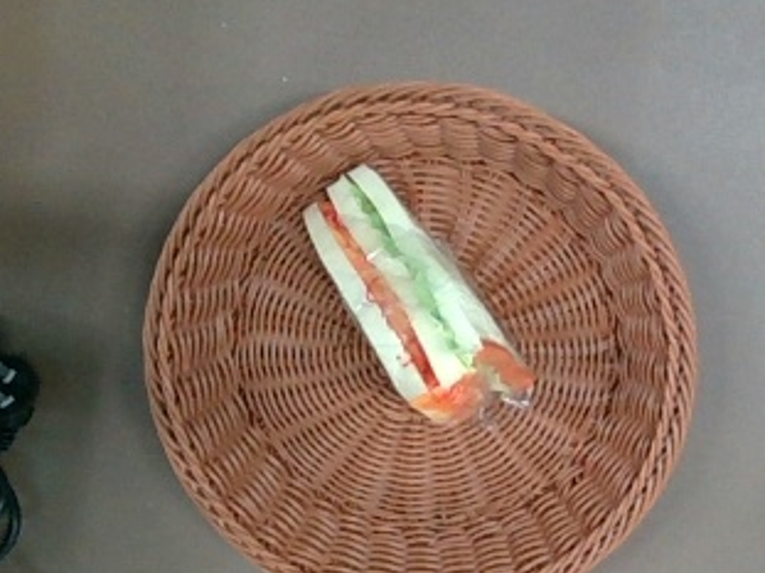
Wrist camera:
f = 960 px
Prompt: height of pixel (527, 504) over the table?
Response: 0.6 inches

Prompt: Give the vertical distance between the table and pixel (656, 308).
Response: 2.0 inches

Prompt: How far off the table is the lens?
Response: 21.4 inches

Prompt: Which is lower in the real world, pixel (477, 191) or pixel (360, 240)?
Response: pixel (477, 191)

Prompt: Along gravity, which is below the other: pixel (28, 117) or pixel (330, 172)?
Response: pixel (28, 117)

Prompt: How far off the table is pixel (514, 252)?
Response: 0.7 inches

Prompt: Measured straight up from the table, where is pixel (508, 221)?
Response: 0.6 inches

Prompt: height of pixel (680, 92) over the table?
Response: 0.0 inches

